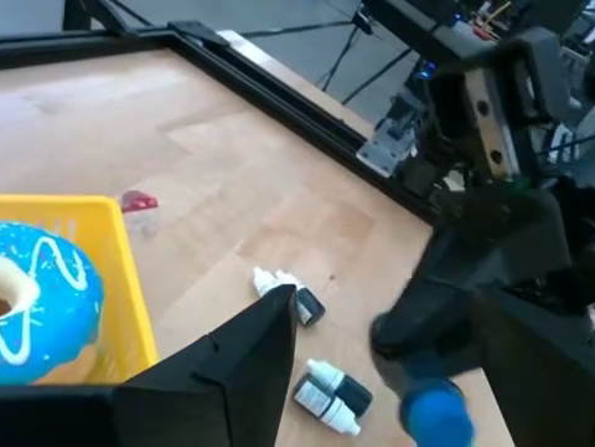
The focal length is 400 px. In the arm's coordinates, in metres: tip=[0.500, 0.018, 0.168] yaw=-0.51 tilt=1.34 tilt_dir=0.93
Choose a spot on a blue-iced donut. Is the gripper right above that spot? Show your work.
Blue-iced donut: at (8, 298)
Where the gripper would land: below the picture
Error right in the picture ≈ -0.112 m
Error up in the picture ≈ 0.039 m
Picture right, in the arm's axes = (cos(yaw), sin(yaw)) = (cos(-0.51), sin(-0.51)) = (0.873, -0.488)
Picture up, in the arm's axes = (-sin(yaw), cos(yaw)) = (0.488, 0.873)
Move = error right × picture right + error up × picture up = -0.112 × (0.873, -0.488) + 0.039 × (0.488, 0.873) = (-0.079, 0.089) m
Target = tip + move = (0.500, 0.018) + (-0.079, 0.089) = (0.421, 0.107) m
Distance to move = √((-0.079)² + 0.089²) = 0.119 m
Lined up (within 0.02 m)? 0.119 ≥ 0.02, so no
